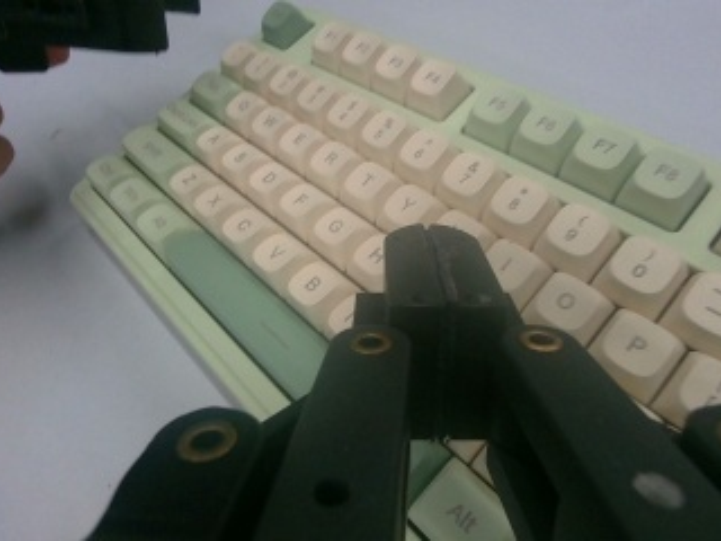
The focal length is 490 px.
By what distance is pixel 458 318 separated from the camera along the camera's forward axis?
0.268ft

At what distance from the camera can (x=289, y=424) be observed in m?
0.068

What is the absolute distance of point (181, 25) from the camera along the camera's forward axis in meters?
0.326

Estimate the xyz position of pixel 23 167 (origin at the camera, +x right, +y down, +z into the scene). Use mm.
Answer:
(-184, -56, 279)

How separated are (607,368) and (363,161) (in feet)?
0.332

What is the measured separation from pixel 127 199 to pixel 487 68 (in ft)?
0.553

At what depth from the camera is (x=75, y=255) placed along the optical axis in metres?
0.229

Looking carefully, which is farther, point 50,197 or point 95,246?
point 50,197

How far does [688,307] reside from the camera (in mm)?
111

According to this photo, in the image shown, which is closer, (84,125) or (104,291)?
(104,291)

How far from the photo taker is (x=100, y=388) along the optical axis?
186 millimetres

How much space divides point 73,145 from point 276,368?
216 mm

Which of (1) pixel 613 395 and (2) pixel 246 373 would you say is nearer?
(1) pixel 613 395

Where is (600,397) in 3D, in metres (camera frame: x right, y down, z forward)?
(0.031, 0.016, 0.060)

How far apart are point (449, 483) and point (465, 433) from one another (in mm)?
33

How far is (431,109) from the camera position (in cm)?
17.4

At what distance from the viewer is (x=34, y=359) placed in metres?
0.201

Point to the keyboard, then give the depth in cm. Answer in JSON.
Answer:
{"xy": [591, 145], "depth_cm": 13.8}
